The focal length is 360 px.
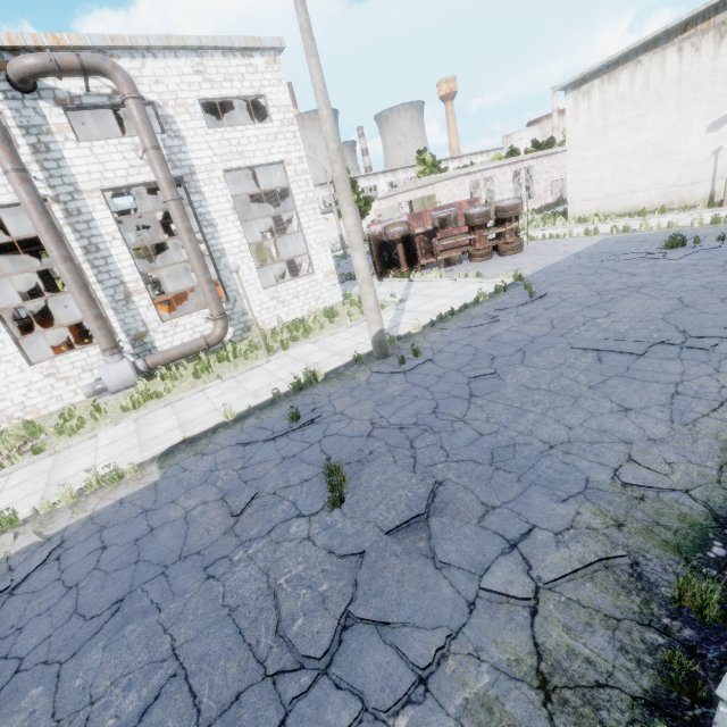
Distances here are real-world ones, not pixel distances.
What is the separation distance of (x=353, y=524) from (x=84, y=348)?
13.9 meters

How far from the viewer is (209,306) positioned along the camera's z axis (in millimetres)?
14797

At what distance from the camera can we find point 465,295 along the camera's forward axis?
48.1ft

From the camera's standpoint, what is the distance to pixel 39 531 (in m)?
6.84

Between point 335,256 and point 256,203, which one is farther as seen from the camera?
point 335,256

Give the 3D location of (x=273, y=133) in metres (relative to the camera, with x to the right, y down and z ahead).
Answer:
(-3.96, -10.09, 15.94)

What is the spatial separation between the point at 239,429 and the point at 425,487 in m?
5.11

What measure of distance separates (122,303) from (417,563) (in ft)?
48.3

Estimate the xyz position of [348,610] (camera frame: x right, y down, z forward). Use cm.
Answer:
(-17, 272, 400)

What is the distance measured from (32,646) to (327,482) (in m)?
4.17

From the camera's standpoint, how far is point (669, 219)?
18.6 metres

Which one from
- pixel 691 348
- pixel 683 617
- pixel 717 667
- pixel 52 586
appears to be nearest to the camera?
pixel 717 667

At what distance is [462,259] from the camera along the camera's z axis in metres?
22.1

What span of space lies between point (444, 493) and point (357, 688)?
2.58 m

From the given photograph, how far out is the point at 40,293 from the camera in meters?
25.8

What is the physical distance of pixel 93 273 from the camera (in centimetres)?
1342

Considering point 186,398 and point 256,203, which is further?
point 256,203

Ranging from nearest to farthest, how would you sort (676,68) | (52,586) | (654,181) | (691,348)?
(52,586), (691,348), (676,68), (654,181)

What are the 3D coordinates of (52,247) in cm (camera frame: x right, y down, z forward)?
(-1002, -376, 1173)

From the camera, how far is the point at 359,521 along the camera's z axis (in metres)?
5.17

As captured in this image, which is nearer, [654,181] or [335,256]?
[654,181]

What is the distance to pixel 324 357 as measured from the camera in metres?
11.9

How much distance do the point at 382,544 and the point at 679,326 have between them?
8.37 meters
